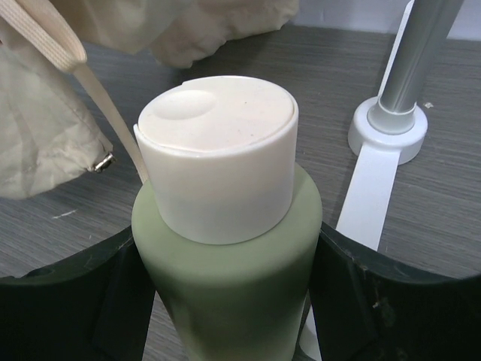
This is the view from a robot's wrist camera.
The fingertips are 8.4 cm off the floor.
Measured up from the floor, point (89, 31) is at 13.5 cm.
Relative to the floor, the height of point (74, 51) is 14.8 cm.
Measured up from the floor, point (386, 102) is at 4.8 cm.
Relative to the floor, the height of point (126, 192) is 0.0 cm.
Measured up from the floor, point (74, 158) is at 7.6 cm.
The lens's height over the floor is 21.8 cm.
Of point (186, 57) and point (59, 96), point (186, 57) is lower.
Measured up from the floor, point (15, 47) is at 15.1 cm.
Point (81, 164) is 7.3 cm above the floor.
